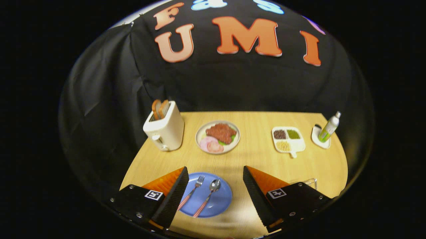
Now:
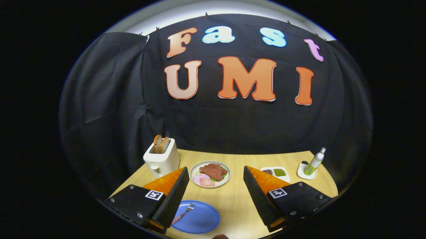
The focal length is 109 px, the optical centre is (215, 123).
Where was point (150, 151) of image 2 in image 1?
[150, 120]
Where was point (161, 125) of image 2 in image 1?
[161, 92]
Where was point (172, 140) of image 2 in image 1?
[172, 102]
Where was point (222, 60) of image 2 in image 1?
[217, 20]
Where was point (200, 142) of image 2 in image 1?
[205, 104]
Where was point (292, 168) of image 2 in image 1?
[306, 131]
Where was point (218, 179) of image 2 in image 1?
[226, 142]
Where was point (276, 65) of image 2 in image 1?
[277, 25]
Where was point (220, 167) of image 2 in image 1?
[228, 127]
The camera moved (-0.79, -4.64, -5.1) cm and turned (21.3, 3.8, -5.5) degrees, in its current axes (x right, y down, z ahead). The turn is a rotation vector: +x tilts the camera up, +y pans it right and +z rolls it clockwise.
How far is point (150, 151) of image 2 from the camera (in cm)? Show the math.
Match in image 1: (150, 120)
Lens distortion: too large to triangulate
Depth by eye ≈ 42.9 cm
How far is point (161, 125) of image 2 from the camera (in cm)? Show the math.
Match in image 1: (161, 92)
Lens distortion: too large to triangulate
Depth by eye ≈ 88.6 cm
